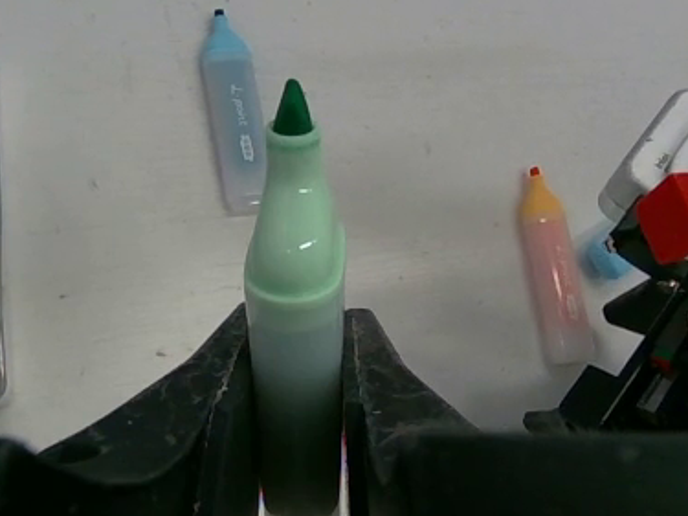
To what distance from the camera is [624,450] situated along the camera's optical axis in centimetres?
3.5

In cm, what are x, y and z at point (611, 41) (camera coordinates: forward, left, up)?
(43.5, -16.3, 13.2)

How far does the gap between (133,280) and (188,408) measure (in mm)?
233

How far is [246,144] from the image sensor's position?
33.3cm

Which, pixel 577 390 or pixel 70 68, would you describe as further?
pixel 70 68

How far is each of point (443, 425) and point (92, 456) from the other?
0.039m

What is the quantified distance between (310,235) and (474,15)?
0.347 meters

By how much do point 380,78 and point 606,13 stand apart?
0.539 feet

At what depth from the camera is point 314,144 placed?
0.313 feet

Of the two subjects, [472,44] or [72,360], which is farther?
[472,44]

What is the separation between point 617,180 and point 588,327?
0.171 meters

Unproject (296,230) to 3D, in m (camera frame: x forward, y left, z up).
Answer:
(0.098, 0.006, 0.004)

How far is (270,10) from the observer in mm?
368

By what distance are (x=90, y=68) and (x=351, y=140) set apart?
5.08 inches

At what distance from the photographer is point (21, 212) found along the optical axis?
0.305 meters

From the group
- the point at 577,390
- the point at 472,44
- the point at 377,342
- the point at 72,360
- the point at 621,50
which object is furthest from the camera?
the point at 621,50

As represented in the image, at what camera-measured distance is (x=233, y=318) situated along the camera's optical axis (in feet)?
0.439

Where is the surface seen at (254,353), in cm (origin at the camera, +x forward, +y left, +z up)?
(11.0, 1.4, -1.4)

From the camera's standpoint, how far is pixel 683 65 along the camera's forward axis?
1.472 feet

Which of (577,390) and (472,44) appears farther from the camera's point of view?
(472,44)

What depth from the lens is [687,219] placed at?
190 millimetres

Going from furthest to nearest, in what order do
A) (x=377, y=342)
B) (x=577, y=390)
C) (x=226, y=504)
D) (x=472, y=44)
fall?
(x=472, y=44), (x=577, y=390), (x=377, y=342), (x=226, y=504)

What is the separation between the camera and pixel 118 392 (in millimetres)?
300
